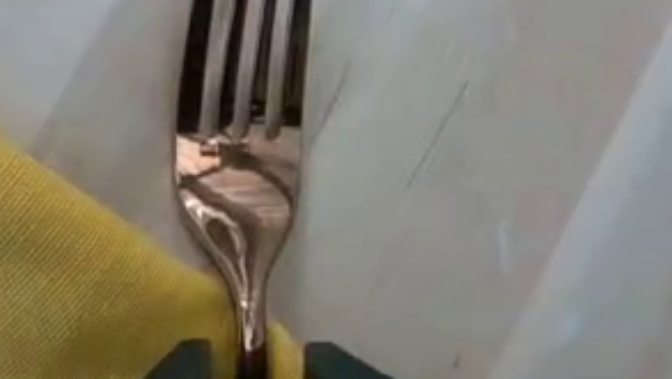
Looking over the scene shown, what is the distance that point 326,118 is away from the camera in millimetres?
128

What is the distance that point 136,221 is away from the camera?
0.353 feet

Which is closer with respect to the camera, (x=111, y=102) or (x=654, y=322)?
(x=111, y=102)

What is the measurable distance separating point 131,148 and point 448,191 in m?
0.06

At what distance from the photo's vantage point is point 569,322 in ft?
0.49

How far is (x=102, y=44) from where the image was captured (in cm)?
10.9

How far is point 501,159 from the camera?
0.14 meters

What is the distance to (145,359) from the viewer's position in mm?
103

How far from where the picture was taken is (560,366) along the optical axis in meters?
0.15

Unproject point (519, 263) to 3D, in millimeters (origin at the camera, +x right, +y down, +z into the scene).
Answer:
(33, 14, 145)

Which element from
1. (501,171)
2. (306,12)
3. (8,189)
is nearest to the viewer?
(8,189)

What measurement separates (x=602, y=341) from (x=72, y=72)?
110 mm

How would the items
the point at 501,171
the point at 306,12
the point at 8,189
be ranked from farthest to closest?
the point at 501,171, the point at 306,12, the point at 8,189

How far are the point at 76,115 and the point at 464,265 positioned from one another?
0.07 m

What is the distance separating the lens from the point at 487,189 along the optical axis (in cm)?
14.2

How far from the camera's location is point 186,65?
0.360ft

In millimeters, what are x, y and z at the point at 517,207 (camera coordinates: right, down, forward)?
(32, 4, 145)

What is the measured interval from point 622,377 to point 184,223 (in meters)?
0.09

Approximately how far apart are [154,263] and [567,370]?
85 millimetres

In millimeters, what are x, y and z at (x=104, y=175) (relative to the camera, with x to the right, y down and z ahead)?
(-34, -2, 106)

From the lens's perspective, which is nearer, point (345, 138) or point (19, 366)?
point (19, 366)

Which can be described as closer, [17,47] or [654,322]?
[17,47]

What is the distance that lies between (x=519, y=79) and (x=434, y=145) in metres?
0.02
